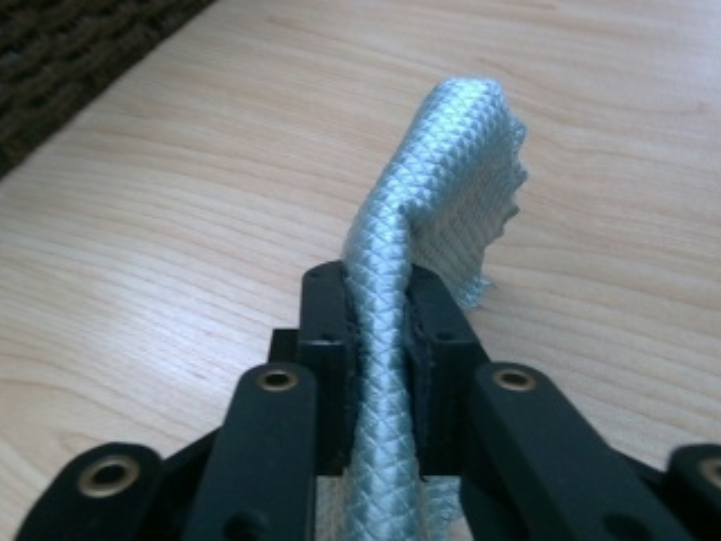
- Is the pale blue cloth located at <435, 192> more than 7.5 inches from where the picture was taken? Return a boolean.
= false
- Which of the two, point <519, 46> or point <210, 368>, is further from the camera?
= point <519, 46>
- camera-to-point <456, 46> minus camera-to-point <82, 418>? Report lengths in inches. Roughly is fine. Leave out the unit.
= 4
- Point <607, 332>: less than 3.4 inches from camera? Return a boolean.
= false
